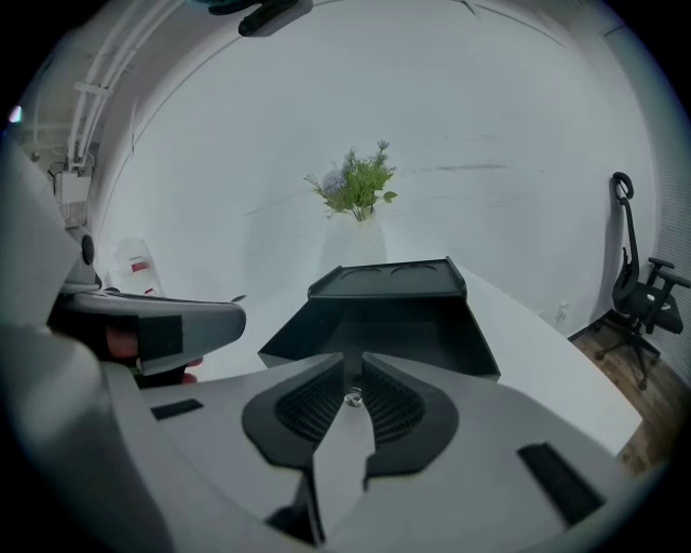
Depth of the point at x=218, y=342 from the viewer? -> 8.0 centimetres.
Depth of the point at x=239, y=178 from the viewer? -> 48.2 centimetres.
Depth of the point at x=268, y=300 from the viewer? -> 48.6 centimetres.
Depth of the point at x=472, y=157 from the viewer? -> 36.5 centimetres.
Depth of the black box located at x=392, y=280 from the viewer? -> 24.9 centimetres.
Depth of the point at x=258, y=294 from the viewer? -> 54.3 centimetres.
